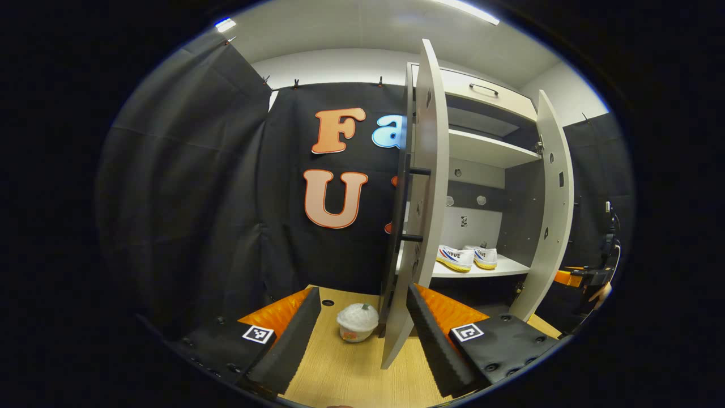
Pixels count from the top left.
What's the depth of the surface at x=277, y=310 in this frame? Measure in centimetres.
approximately 9.3 cm
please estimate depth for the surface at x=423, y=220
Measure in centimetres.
approximately 24.2 cm
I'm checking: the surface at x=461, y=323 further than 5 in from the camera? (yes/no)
no
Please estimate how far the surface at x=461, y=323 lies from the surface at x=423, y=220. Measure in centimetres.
approximately 18.1 cm
